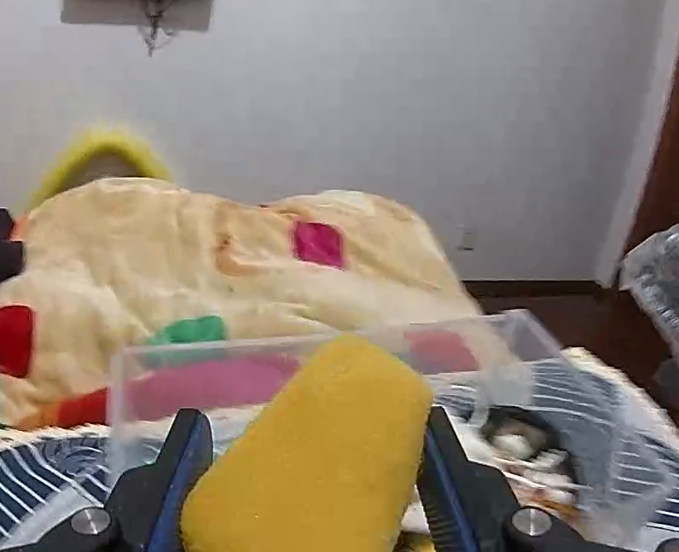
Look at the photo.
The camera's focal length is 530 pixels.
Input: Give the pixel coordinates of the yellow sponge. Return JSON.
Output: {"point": [310, 494]}
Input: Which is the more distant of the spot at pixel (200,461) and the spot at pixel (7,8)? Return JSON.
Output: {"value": "spot at pixel (7,8)"}
